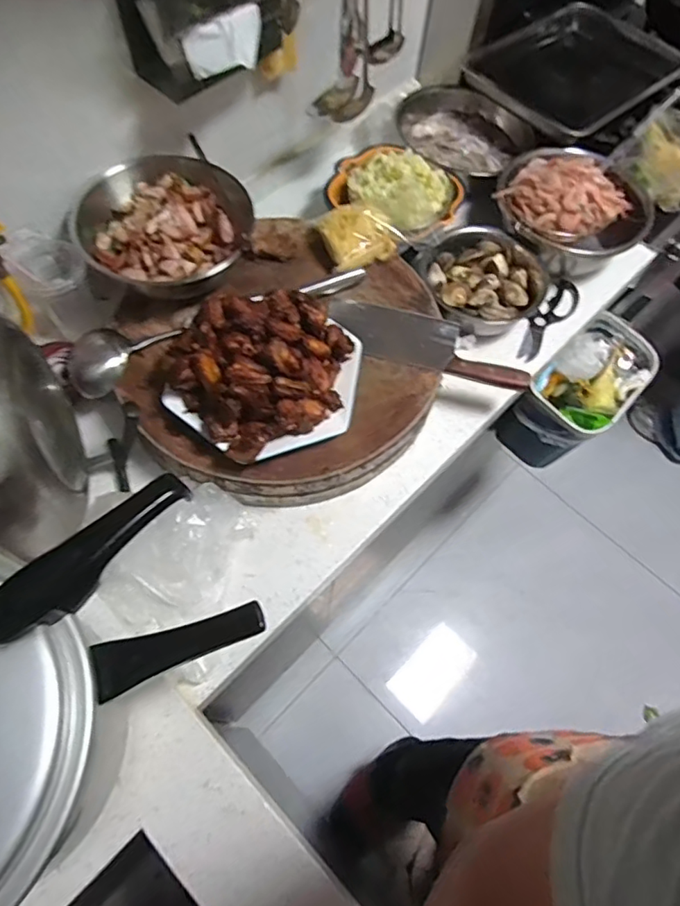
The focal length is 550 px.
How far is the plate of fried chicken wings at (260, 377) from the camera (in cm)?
70.9
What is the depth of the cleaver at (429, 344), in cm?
80.8
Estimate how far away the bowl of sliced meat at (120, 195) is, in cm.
78.8
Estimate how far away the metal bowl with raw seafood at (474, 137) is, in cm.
106.8
